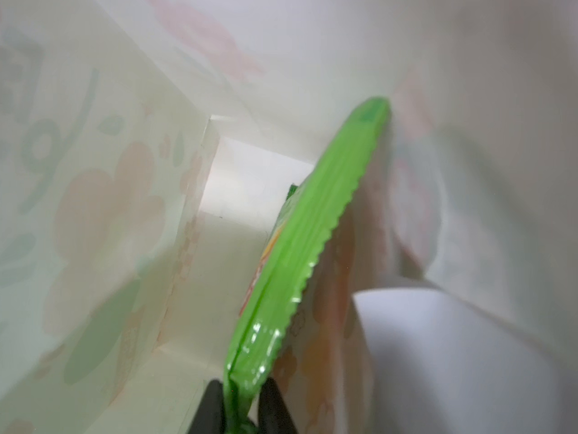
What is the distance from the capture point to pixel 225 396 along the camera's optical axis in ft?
0.257

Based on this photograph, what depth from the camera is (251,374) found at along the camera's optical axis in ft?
0.260

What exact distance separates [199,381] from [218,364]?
0.023 meters

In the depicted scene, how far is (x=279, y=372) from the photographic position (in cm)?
14.1

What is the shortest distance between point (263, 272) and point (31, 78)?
9.2 cm

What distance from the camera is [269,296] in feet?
0.276

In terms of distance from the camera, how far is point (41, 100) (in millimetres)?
91

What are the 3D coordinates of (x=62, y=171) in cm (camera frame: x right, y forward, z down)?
(-9.5, 11.4, -1.8)

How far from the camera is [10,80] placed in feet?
0.257

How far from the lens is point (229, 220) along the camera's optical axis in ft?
1.005

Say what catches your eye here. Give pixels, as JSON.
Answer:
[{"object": "light-green packet", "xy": [312, 236]}]

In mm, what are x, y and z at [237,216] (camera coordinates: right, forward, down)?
(-54, 306, 0)

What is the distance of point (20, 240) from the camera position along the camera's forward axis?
105 millimetres
